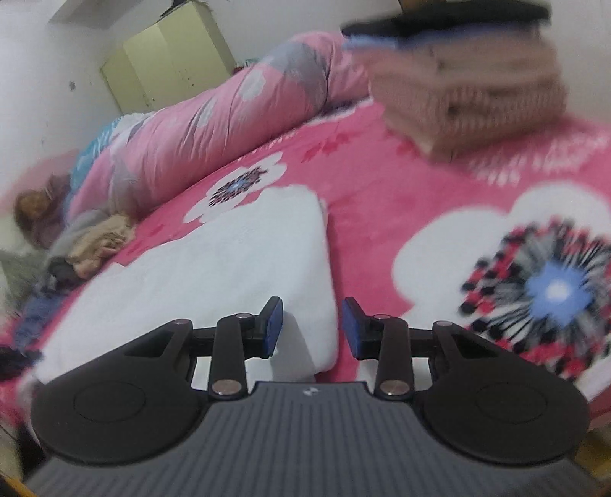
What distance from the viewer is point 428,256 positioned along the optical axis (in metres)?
0.192

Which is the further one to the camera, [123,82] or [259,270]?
[123,82]

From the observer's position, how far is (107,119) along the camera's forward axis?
1.826 m

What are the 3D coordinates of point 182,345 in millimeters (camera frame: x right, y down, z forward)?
(-37, 31, 72)

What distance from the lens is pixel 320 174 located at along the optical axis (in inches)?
17.14

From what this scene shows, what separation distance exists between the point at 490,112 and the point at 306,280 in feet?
0.903

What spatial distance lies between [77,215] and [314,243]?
36.79 inches

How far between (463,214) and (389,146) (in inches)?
9.80

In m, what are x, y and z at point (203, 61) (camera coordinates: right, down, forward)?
(-0.856, -1.411, 1.851)

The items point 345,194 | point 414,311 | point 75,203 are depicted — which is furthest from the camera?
point 75,203

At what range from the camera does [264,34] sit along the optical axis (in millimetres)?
2070

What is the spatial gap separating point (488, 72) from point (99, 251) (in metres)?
0.873

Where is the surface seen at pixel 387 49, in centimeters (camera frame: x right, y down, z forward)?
(8.2, -20.1, 24.8)

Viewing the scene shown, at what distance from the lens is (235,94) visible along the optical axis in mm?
705

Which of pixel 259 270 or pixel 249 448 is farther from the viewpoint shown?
pixel 259 270

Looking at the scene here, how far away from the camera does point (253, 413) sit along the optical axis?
0.050 m

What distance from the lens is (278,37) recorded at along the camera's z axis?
209.4cm

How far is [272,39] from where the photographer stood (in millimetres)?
2097

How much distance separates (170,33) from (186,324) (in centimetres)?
255.3

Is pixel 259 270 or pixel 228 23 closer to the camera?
pixel 259 270

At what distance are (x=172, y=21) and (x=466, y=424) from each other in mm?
2634

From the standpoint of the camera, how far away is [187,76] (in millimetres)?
1896

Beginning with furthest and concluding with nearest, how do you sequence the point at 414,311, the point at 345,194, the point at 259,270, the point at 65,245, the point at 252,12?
1. the point at 252,12
2. the point at 65,245
3. the point at 345,194
4. the point at 259,270
5. the point at 414,311
